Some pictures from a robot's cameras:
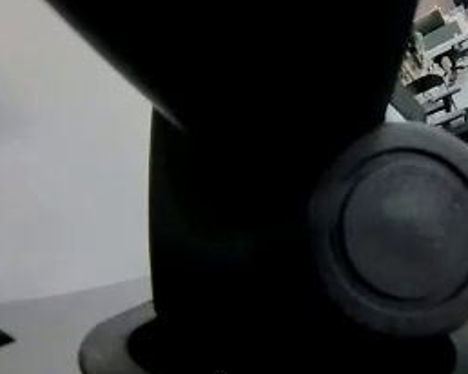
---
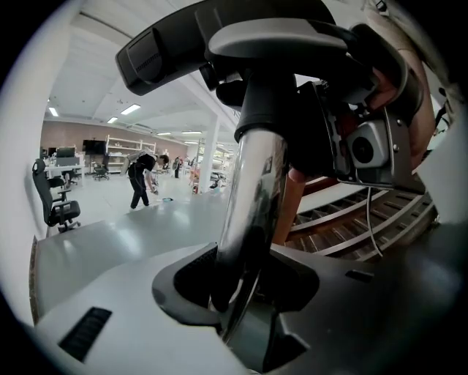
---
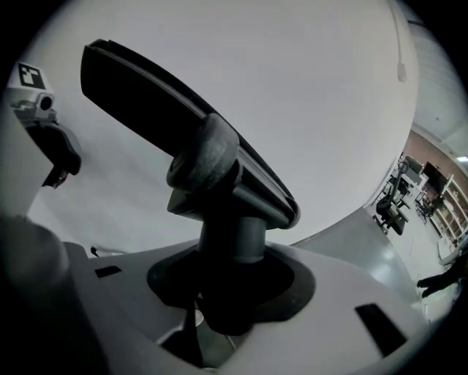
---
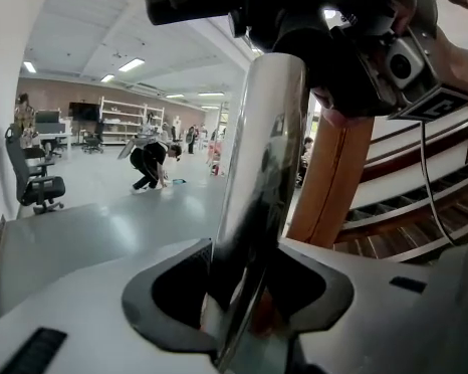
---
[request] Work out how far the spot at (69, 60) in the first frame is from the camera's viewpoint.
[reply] about 0.742 meters
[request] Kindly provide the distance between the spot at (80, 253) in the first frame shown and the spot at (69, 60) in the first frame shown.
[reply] about 0.536 meters
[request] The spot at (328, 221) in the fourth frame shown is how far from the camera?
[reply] about 0.429 meters
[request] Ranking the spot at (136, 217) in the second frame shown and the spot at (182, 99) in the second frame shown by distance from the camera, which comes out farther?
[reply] the spot at (182, 99) in the second frame shown
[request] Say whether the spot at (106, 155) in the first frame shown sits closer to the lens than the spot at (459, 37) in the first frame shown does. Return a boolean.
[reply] true
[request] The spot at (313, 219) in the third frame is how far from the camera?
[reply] about 0.577 meters
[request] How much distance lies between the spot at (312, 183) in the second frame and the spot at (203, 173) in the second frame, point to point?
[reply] about 3.147 meters
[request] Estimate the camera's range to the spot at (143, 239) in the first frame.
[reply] about 0.805 meters
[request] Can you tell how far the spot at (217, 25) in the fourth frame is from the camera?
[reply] about 1.564 meters
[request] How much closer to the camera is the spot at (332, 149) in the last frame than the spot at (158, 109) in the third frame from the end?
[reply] 2.552 meters
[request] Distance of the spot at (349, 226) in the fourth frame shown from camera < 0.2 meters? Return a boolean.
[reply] false
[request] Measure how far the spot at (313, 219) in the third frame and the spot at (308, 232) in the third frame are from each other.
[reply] about 0.209 meters
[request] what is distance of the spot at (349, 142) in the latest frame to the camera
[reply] about 0.350 meters
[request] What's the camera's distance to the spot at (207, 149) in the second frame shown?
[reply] about 3.140 meters
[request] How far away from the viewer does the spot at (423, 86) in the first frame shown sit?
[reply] about 2.037 meters
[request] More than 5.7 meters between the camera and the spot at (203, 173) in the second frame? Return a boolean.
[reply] false
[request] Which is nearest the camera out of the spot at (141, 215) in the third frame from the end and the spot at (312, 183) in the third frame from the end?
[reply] the spot at (312, 183) in the third frame from the end
